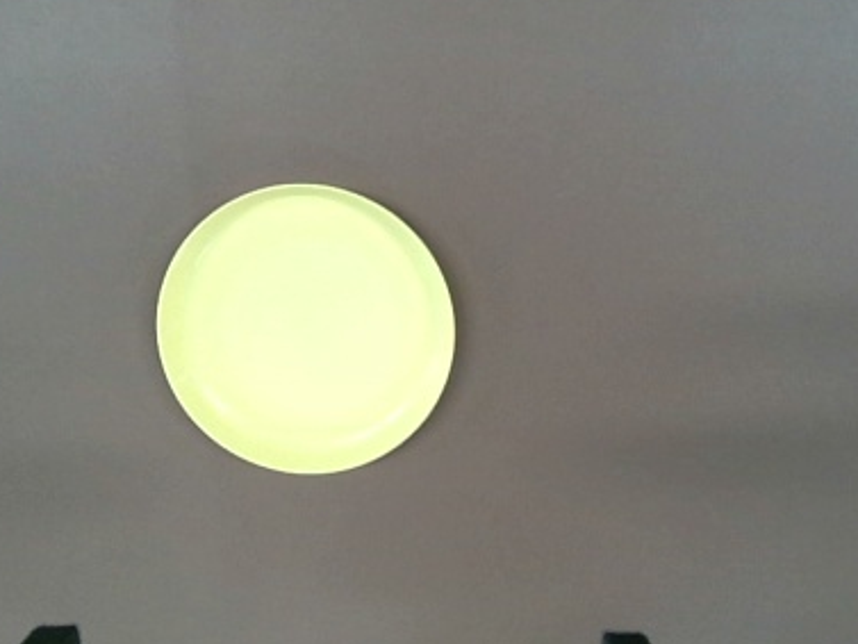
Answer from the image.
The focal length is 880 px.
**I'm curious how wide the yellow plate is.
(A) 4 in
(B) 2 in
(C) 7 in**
C

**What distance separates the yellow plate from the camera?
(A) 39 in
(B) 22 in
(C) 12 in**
B

